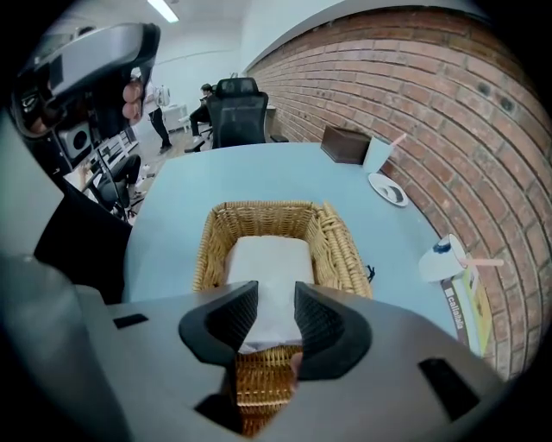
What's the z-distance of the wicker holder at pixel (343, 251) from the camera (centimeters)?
11.4
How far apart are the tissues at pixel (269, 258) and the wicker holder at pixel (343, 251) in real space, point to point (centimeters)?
7.2
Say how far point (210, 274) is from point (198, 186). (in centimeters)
26.4
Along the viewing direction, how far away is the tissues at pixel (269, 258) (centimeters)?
12.6
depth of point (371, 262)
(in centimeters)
20.4
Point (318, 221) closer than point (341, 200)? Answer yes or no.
yes
